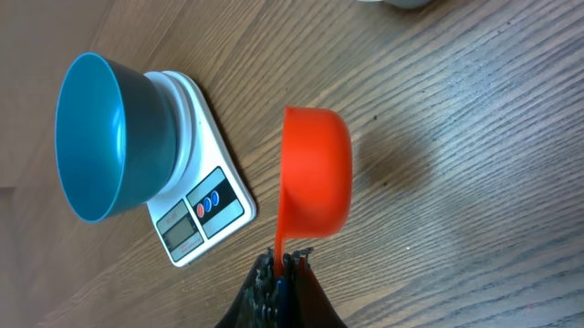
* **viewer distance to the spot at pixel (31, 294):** 0.740 m
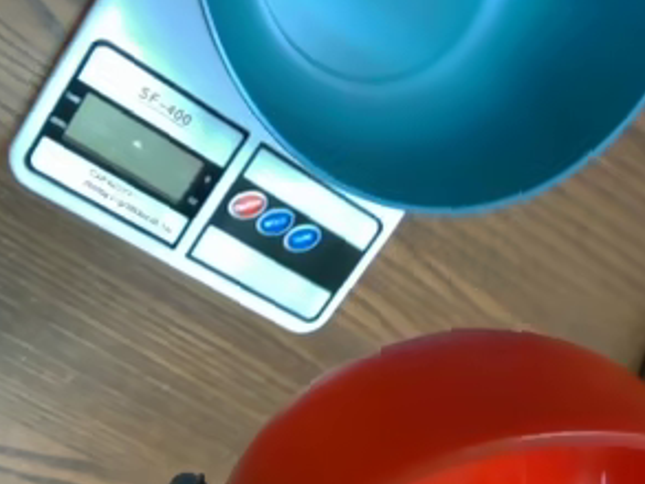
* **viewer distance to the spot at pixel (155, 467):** 0.323 m
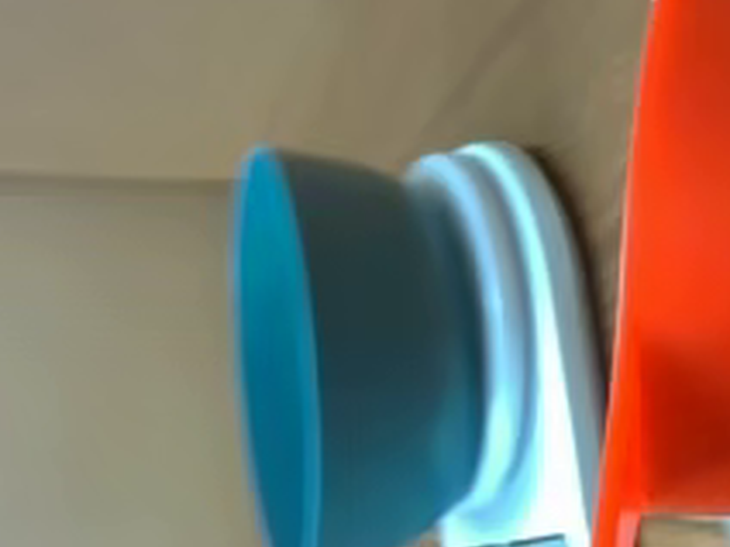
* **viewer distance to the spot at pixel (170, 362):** 1.200 m
